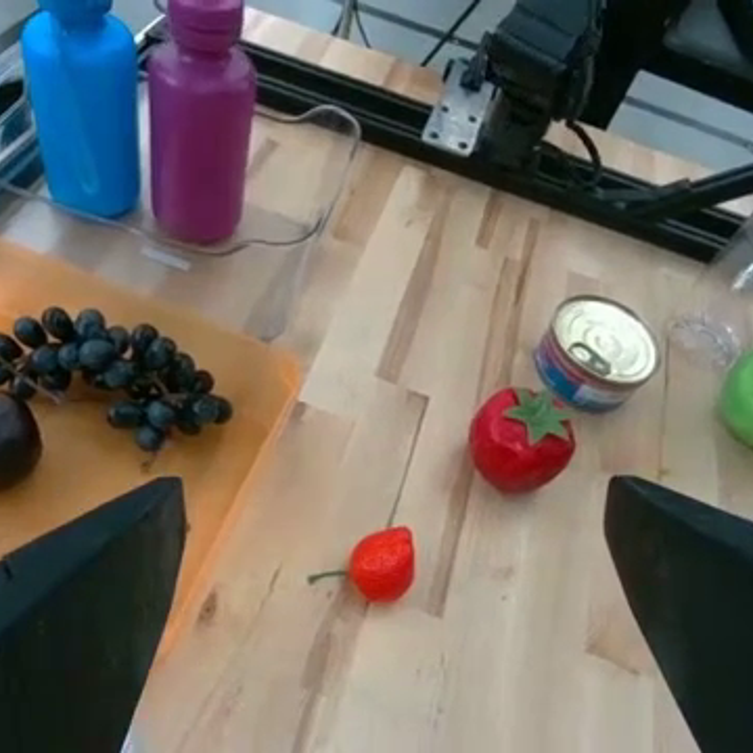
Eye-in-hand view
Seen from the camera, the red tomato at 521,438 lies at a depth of 41.6 cm.
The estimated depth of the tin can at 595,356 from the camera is 49.3 cm.
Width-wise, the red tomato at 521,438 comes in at 6.7 cm.
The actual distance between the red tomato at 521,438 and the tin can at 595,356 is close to 11.9 cm.
